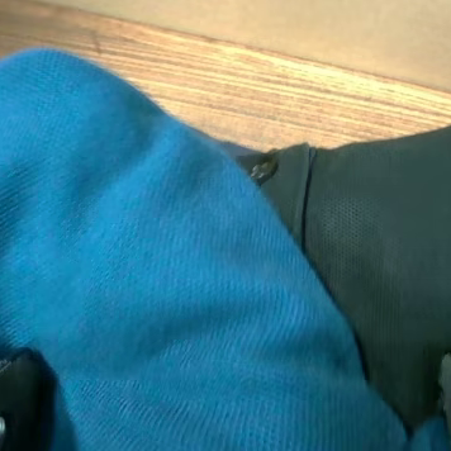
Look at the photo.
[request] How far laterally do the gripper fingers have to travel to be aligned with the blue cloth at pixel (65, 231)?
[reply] 4.0 centimetres to the left
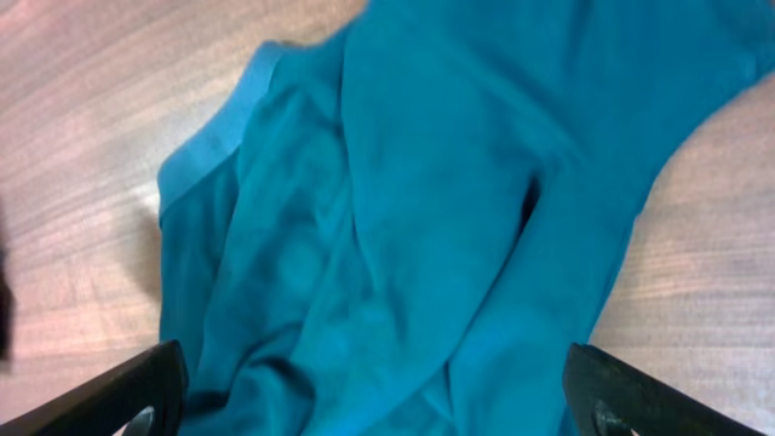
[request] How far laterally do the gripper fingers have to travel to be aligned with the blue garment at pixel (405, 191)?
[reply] 1.3 centimetres to the right
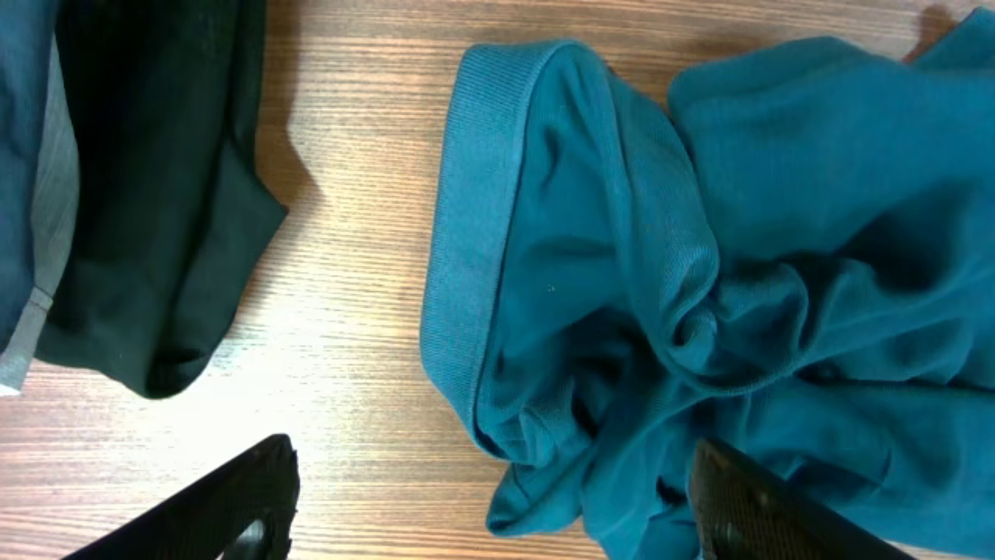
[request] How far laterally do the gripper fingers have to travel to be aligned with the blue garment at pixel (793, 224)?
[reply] 12.4 centimetres to the right
